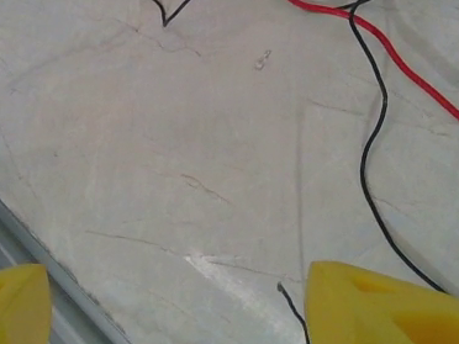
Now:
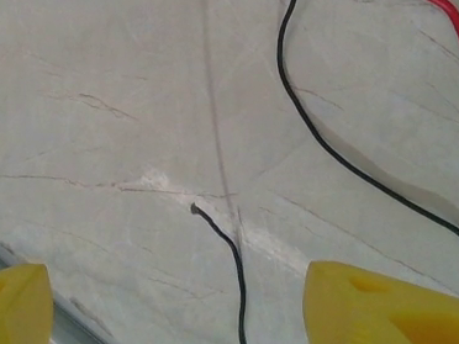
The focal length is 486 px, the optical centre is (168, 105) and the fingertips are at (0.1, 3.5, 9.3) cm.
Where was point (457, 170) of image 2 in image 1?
out of view
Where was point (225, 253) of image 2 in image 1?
[298, 333]
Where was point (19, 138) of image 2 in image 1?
[120, 203]
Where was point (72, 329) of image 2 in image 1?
out of view
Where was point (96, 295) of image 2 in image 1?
out of view
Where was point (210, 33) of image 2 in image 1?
[303, 141]
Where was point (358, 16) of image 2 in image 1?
[433, 145]
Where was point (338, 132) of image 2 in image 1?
[409, 240]
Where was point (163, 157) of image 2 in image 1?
[250, 238]
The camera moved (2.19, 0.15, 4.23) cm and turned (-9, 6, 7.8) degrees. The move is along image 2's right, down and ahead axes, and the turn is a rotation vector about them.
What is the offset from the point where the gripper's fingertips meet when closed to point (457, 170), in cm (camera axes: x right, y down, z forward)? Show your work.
Same point in image 1: out of view, so can't triangulate
Depth by eye ≈ 14.5 cm
Right of the camera = (x - centre x) * depth / focal length = (457 - 168) * 14.5 / 486 = 8.6 cm
Down from the camera = (y - centre y) * depth / focal length = (170 - 105) * 14.5 / 486 = 1.9 cm
Offset = (right, down, depth) - fingertips = (8.6, 1.9, 14.5) - (0.1, 3.5, 9.3) = (8.5, -1.6, 5.2) cm
Is that point where the fingertips would close? no
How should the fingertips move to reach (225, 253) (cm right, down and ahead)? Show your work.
Same point in image 1: (298, 333)
Lens distortion: small
Corrected for the turn = (298, 333) rotated by (9, -6, -7.8) degrees = (262, 227)
Shift in x = 262 - 225 = 37 px
Pixels from centre = 262 - 168 = 94 px
Depth = (focal length * move right - pixels from centre * move ahead) / shift = (486 * 2.19 - 94 * 4.23) / 37 = (1064.34 - 397.62) / 37 = 666.72 / 37 = 18.0 cm
Right of the camera = (x - centre x) * depth / focal length = (225 - 168) * 18.0 / 486 = 2.1 cm
Down from the camera = (y - centre y) * depth / focal length = (253 - 105) * 18.0 / 486 = 5.5 cm
Offset = (right, down, depth) - fingertips = (2.1, 5.5, 18.0) - (0.1, 3.5, 9.3) = (2.0, 2.0, 8.7) cm
Is that point where the fingertips would close? no
